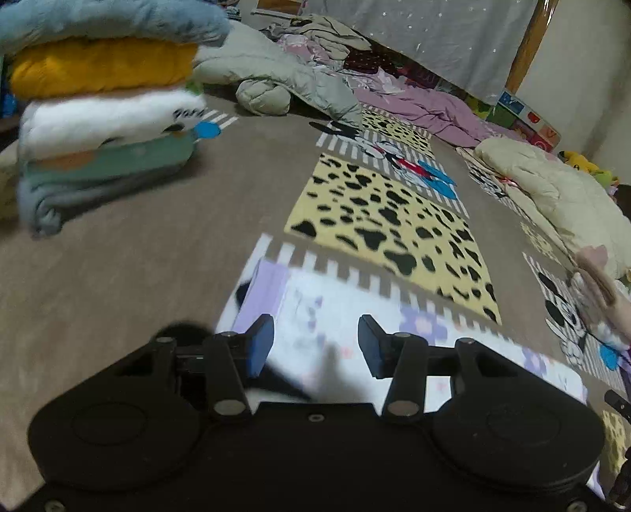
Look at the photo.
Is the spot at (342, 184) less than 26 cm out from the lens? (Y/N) N
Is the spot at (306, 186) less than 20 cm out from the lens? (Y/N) N
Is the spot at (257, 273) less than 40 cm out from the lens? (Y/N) Y
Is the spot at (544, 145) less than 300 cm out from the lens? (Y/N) Y
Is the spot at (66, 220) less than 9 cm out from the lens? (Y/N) N
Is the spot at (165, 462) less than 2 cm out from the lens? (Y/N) N
